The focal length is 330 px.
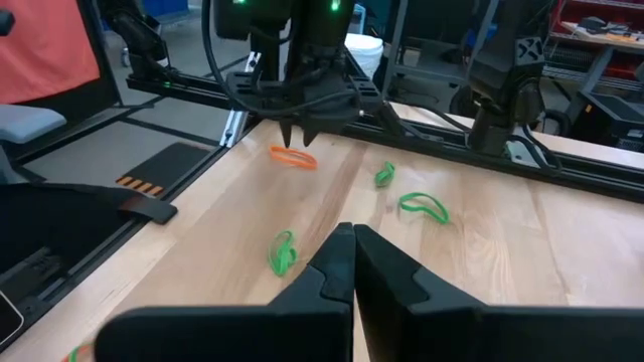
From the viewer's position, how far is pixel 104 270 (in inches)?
11.26

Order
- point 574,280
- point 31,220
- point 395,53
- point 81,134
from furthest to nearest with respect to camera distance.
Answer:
point 395,53
point 81,134
point 31,220
point 574,280

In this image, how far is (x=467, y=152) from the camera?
0.486 m

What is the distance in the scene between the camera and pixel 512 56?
1.300ft

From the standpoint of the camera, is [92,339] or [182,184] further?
[182,184]

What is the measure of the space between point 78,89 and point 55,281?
2.104 m

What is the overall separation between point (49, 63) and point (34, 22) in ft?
0.635

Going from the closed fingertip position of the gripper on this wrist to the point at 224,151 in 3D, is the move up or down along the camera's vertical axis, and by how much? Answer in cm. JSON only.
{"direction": "up", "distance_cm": 6.2}

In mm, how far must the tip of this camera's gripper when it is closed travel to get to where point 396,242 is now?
251

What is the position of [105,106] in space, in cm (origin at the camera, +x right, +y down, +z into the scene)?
(-144.0, -49.9, 211.9)

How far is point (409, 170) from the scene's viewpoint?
18.36 inches

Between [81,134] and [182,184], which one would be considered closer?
[182,184]

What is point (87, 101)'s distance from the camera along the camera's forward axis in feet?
6.457

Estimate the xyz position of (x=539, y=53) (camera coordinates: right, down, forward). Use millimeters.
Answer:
(271, -162, 406)

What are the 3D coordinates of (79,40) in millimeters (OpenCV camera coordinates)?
(-1380, -798, 1819)

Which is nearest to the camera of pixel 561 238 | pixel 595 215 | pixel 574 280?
pixel 574 280

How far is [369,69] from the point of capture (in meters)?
2.124

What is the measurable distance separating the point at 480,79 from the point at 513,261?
0.242 m

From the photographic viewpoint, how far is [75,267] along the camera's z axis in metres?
0.286

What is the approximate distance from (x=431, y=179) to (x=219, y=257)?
29.5cm

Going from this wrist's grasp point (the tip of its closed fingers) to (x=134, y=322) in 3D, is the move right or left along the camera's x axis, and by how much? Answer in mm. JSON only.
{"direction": "left", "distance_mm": 31}

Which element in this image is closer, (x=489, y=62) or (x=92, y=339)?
(x=92, y=339)

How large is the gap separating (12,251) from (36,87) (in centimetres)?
172.1

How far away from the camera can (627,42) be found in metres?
2.271

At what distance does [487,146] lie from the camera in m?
0.473

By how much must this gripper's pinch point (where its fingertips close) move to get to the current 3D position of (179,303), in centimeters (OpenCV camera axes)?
(-13.1, 8.2, 15.9)

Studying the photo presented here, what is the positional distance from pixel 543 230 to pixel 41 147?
89.67 inches
